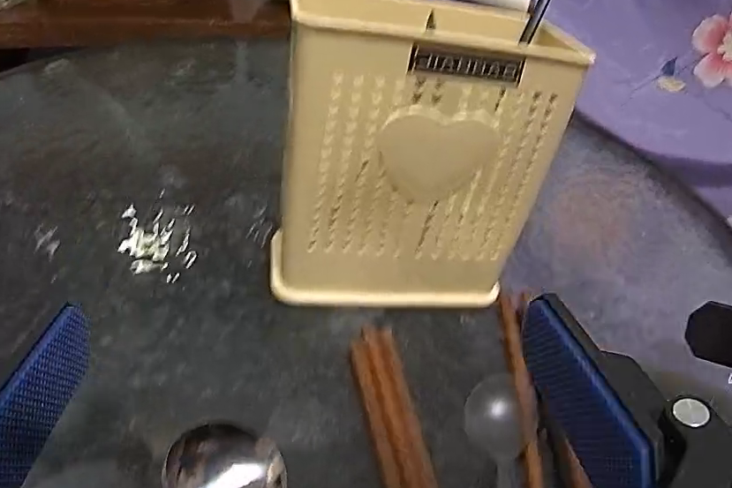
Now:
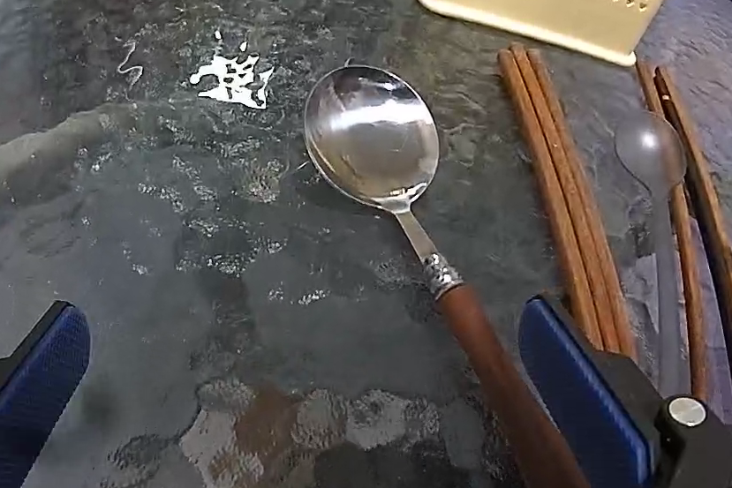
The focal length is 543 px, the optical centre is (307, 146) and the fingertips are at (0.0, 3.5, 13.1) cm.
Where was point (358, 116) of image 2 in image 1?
out of view
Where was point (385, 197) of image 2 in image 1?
out of view
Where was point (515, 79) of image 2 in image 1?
[364, 377]
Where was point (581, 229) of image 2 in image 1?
out of view
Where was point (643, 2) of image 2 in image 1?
[495, 249]
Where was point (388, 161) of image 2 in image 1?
out of view
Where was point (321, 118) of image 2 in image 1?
[176, 482]
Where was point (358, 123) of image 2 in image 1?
out of view
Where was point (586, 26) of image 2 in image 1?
[440, 283]
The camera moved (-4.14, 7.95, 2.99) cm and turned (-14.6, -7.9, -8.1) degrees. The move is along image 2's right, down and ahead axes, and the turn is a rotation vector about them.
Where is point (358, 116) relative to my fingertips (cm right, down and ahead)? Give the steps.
In image 1: out of view, so can't triangulate
Estimated depth ≈ 16.8 cm
Right of the camera = (x − centre x) × depth ÷ focal length = (358 − 307) × 16.8 ÷ 543 = 1.6 cm
Down from the camera = (y − centre y) × depth ÷ focal length = (116 − 146) × 16.8 ÷ 543 = -0.9 cm
From the fingertips = (right, down, depth) − fingertips = (1.6, -0.9, 16.8) − (0.0, 3.5, 13.1) = (1.6, -4.4, 3.7) cm
Between the fingers? no
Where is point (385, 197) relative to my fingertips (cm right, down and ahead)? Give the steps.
In image 1: out of view, so can't triangulate
Estimated depth ≈ 16.4 cm
Right of the camera = (x − centre x) × depth ÷ focal length = (385 − 307) × 16.4 ÷ 543 = 2.4 cm
Down from the camera = (y − centre y) × depth ÷ focal length = (197 − 146) × 16.4 ÷ 543 = 1.5 cm
From the fingertips = (right, down, depth) − fingertips = (2.4, 1.5, 16.4) − (0.0, 3.5, 13.1) = (2.4, -2.0, 3.3) cm
Between the fingers? no
